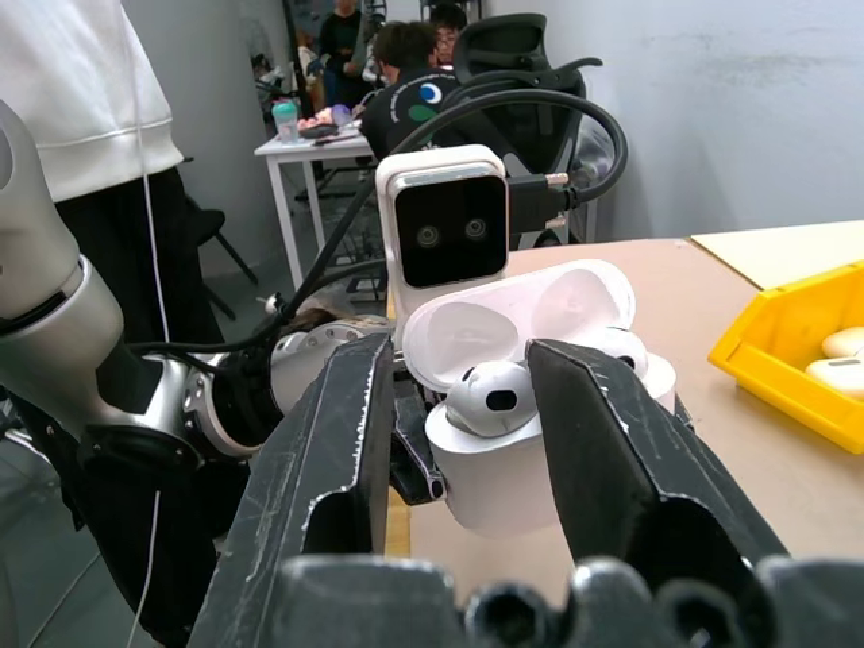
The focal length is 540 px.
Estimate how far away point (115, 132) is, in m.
0.72
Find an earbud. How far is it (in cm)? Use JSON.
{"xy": [490, 404], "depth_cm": 11.2}
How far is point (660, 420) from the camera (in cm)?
6.7
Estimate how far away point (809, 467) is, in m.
0.33
